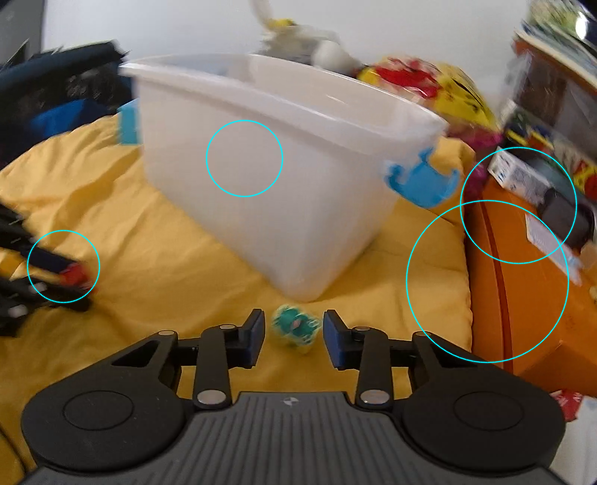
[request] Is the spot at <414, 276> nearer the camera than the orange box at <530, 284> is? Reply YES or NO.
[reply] NO
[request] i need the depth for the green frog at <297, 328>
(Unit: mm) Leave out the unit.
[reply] 172
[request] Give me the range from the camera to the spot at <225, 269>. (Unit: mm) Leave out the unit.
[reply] 209
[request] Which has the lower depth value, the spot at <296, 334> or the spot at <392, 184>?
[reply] spot at <392, 184>
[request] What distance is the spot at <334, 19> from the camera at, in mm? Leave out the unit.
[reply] 508
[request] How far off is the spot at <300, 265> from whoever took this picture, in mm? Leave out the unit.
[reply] 179
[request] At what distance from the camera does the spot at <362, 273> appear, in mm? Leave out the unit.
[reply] 231
